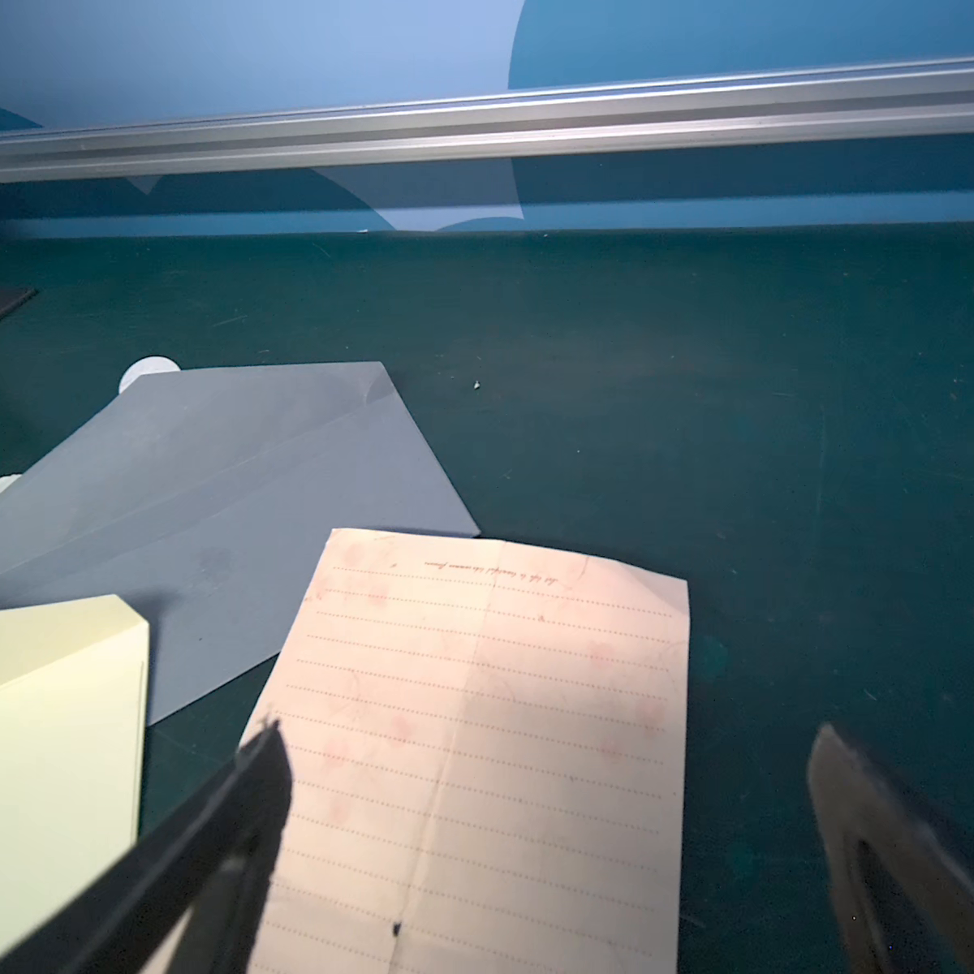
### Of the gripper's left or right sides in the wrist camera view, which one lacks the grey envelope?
Right

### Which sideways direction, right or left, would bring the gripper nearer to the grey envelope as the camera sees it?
Left

